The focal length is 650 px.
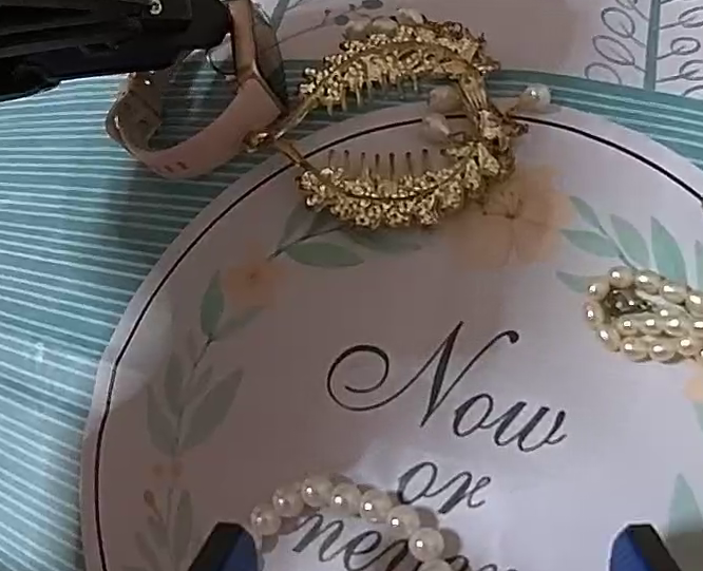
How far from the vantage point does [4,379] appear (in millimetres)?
202

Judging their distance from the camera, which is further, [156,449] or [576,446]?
[156,449]

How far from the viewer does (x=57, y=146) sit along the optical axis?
240 mm

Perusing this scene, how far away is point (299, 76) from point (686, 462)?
164 mm

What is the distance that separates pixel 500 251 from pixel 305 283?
5.3 cm

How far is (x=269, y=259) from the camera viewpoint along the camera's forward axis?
0.18 meters

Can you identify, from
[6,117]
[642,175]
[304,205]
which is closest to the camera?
[642,175]

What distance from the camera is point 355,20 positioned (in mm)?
208

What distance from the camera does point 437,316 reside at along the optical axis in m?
0.16

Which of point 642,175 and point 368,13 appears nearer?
point 642,175

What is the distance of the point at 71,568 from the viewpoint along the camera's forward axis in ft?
0.55

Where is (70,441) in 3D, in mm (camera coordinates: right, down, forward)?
(-88, 45, 183)

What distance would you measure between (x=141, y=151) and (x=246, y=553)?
13.6cm

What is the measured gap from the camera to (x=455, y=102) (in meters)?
0.18

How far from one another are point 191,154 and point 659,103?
0.14 meters

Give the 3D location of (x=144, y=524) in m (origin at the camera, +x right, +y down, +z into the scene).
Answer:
(-0.059, 0.064, 0.164)

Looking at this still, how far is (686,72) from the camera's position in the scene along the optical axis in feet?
0.54

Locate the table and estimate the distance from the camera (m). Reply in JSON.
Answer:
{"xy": [7, 292], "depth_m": 0.217}
